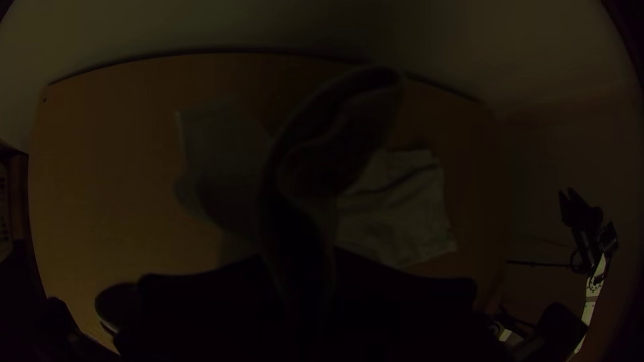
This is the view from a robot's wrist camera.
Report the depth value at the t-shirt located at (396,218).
Approx. 37.4cm.
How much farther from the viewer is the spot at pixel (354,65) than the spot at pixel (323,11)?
Approx. 16.1cm.
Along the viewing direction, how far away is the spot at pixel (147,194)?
Approx. 24.0cm.
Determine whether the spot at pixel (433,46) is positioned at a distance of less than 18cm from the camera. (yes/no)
No.
